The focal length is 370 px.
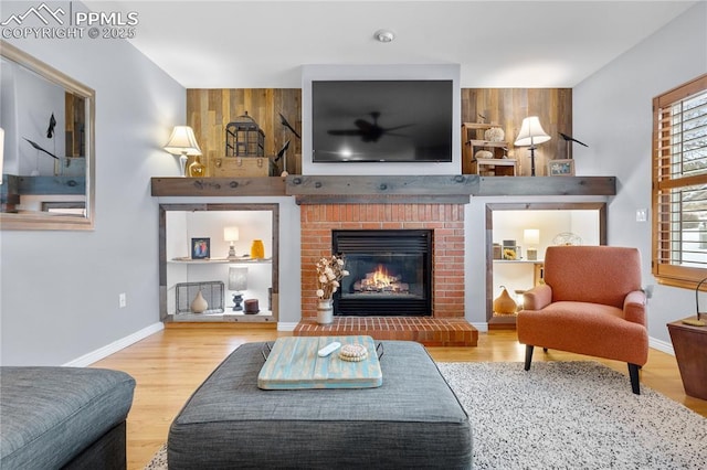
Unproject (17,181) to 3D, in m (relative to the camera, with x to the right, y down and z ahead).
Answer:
(-1.89, -0.30, 2.07)

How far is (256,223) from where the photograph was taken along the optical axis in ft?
13.1

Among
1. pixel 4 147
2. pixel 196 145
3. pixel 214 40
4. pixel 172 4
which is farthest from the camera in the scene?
pixel 196 145

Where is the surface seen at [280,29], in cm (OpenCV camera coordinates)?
(-57, -161, 287)

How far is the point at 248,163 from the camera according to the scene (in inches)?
144

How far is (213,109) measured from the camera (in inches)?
162

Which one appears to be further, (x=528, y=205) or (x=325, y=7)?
(x=528, y=205)

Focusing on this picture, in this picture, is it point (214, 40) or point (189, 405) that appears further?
point (214, 40)

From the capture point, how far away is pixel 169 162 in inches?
149

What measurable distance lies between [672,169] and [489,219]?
1.39 m

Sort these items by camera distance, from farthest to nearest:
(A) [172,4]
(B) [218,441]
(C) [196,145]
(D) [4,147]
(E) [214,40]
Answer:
(C) [196,145] → (E) [214,40] → (A) [172,4] → (D) [4,147] → (B) [218,441]

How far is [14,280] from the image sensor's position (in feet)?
6.84

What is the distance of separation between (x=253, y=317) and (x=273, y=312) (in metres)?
0.22

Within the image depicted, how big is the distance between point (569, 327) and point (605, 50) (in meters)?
2.56

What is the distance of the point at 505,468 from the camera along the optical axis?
144 centimetres

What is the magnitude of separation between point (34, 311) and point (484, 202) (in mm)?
3538

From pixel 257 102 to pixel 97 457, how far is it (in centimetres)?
369

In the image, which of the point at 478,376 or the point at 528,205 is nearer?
the point at 478,376

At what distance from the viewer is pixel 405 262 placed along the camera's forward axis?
3.65 meters

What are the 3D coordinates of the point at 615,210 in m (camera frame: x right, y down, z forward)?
(2.43, -0.23, 3.40)

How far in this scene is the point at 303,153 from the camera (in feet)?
11.5

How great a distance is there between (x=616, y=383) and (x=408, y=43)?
288 centimetres

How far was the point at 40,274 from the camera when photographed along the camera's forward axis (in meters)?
2.25
